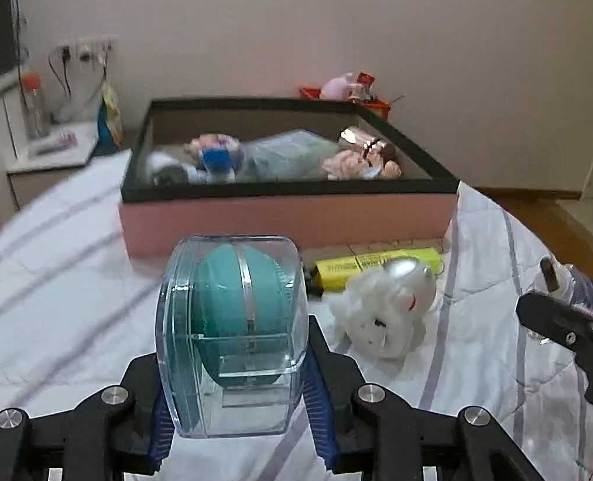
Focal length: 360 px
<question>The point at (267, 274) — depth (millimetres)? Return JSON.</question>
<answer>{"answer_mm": 91}</answer>
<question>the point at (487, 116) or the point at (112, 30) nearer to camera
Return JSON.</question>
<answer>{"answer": "point at (112, 30)"}</answer>
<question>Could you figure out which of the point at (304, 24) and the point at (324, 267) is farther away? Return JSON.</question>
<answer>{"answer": "point at (304, 24)"}</answer>
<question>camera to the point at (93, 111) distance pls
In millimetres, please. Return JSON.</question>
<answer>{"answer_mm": 1182}</answer>
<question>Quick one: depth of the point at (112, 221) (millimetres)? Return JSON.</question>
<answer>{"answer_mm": 279}</answer>
